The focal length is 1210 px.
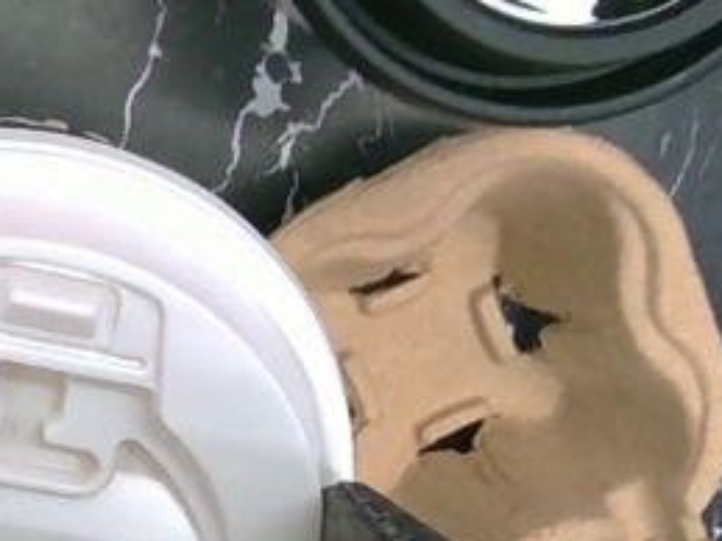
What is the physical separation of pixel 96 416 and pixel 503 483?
176mm

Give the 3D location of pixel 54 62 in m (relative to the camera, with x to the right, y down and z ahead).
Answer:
(-0.072, -0.049, 0.282)

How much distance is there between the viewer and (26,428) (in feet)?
0.458

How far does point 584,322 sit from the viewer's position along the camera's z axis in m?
0.295

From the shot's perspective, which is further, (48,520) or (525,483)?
(525,483)

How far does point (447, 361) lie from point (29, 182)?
0.622 ft

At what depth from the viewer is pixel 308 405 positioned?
14.7 centimetres

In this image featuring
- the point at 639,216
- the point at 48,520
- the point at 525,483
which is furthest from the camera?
the point at 525,483

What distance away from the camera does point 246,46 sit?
294mm

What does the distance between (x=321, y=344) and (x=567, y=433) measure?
0.178 meters

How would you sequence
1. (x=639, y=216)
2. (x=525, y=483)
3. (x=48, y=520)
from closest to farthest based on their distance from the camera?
(x=48, y=520) → (x=639, y=216) → (x=525, y=483)

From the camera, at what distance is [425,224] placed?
0.871 feet

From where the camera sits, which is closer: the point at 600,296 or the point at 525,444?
the point at 600,296

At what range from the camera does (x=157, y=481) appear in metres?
0.143

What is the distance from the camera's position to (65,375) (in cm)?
14.0

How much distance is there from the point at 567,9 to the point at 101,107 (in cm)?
13.6

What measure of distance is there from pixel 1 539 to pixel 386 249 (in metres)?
0.140

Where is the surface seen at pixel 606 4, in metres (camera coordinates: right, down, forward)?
(0.033, -0.037, 0.185)

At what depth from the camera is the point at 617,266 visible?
281 mm

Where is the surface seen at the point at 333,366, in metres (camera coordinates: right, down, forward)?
(-0.004, 0.012, 0.152)

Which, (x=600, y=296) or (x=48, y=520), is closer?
(x=48, y=520)

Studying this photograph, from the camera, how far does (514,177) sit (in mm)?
275
